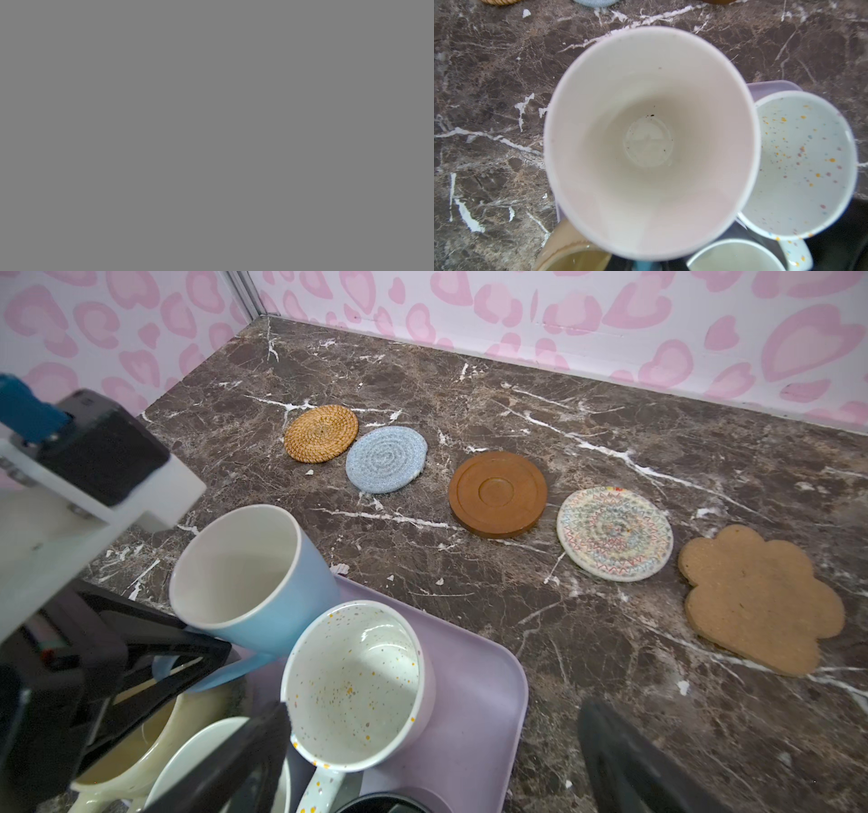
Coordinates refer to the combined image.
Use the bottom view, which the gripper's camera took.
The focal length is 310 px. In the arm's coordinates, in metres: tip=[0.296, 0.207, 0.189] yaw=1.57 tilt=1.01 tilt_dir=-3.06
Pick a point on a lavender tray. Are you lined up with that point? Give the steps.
Lavender tray: at (474, 694)
Where the gripper would land if lowered straight down: (456, 727)
Gap right in the image ~ 0.016 m
Gap up in the image ~ 0.022 m
Image right, in the arm's axes = (cos(yaw), sin(yaw)) = (cos(1.57), sin(1.57)) = (0.001, 1.000)
Image up, in the arm's axes = (-sin(yaw), cos(yaw)) = (-1.000, 0.001)
Move = gap right * image right + gap up * image up = 0.016 * (0.001, 1.000) + 0.022 * (-1.000, 0.001) = (-0.022, 0.016) m
Goal = tip + move = (0.296, 0.207) + (-0.022, 0.016) = (0.274, 0.223) m
Length of the move = sqrt((-0.022)**2 + 0.016**2) = 0.027 m
Lined up (within 0.02 m)? 0.027 >= 0.02, so no
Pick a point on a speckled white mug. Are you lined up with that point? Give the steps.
Speckled white mug: at (352, 683)
Where the gripper would land if lowered straight down: (456, 727)
Gap right in the image ~ -0.090 m
Gap up in the image ~ 0.032 m
Image right, in the arm's axes = (cos(yaw), sin(yaw)) = (cos(1.57), sin(1.57)) = (0.001, 1.000)
Image up, in the arm's axes = (-sin(yaw), cos(yaw)) = (-1.000, 0.001)
Move = gap right * image right + gap up * image up = -0.090 * (0.001, 1.000) + 0.032 * (-1.000, 0.001) = (-0.032, -0.090) m
Goal = tip + move = (0.296, 0.207) + (-0.032, -0.090) = (0.264, 0.117) m
Length of the move = sqrt((-0.032)**2 + (-0.090)**2) = 0.096 m
Lined up (within 0.02 m)? 0.096 >= 0.02, so no
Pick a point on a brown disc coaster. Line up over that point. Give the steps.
Brown disc coaster: at (498, 494)
Where the gripper would land if lowered straight down: (456, 727)
Gap right in the image ~ 0.058 m
Gap up in the image ~ 0.214 m
Image right, in the arm's axes = (cos(yaw), sin(yaw)) = (cos(1.57), sin(1.57)) = (0.001, 1.000)
Image up, in the arm's axes = (-sin(yaw), cos(yaw)) = (-1.000, 0.001)
Move = gap right * image right + gap up * image up = 0.058 * (0.001, 1.000) + 0.214 * (-1.000, 0.001) = (-0.214, 0.058) m
Goal = tip + move = (0.296, 0.207) + (-0.214, 0.058) = (0.082, 0.265) m
Length of the move = sqrt((-0.214)**2 + 0.058**2) = 0.222 m
Lined up before the move (within 0.02 m)? 0.222 >= 0.02, so no
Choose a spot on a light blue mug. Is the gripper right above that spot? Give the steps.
Light blue mug: at (262, 576)
Where the gripper would land if lowered straight down: (456, 727)
Gap right in the image ~ -0.148 m
Gap up in the image ~ 0.099 m
Image right, in the arm's axes = (cos(yaw), sin(yaw)) = (cos(1.57), sin(1.57)) = (0.001, 1.000)
Image up, in the arm's axes = (-sin(yaw), cos(yaw)) = (-1.000, 0.001)
Move = gap right * image right + gap up * image up = -0.148 * (0.001, 1.000) + 0.099 * (-1.000, 0.001) = (-0.099, -0.148) m
Goal = tip + move = (0.296, 0.207) + (-0.099, -0.148) = (0.197, 0.059) m
Length of the move = sqrt((-0.099)**2 + (-0.148)**2) = 0.178 m
Lined up (within 0.02 m)? 0.178 >= 0.02, so no
